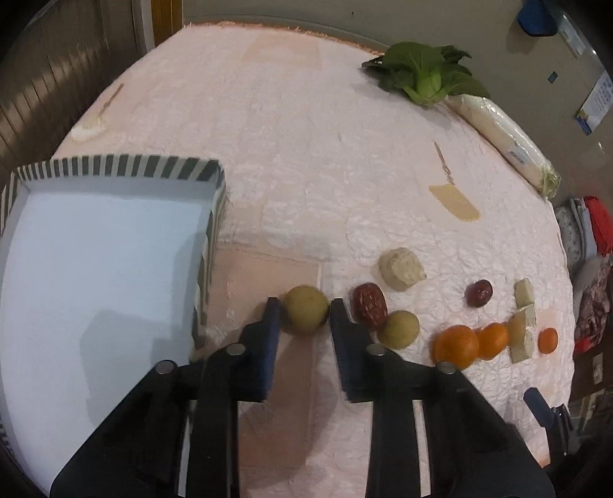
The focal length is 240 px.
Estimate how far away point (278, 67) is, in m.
0.219
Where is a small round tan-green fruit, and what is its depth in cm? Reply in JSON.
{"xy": [307, 305], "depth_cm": 11.3}
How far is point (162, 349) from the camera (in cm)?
10.5
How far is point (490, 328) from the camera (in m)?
0.133
